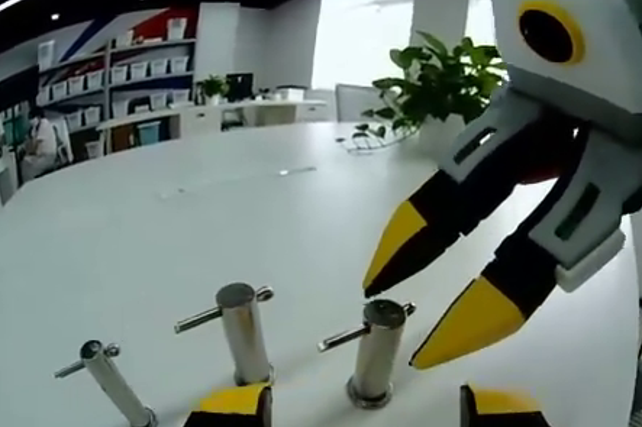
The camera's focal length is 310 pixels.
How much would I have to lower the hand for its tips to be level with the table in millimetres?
46 millimetres.

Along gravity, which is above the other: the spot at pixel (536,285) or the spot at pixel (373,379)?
The spot at pixel (536,285).

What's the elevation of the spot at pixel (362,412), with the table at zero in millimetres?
0 millimetres.

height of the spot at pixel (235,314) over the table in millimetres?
61 millimetres.

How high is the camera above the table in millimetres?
154 millimetres.

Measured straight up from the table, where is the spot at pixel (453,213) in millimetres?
108 millimetres.

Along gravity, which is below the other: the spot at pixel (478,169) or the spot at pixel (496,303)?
The spot at pixel (496,303).

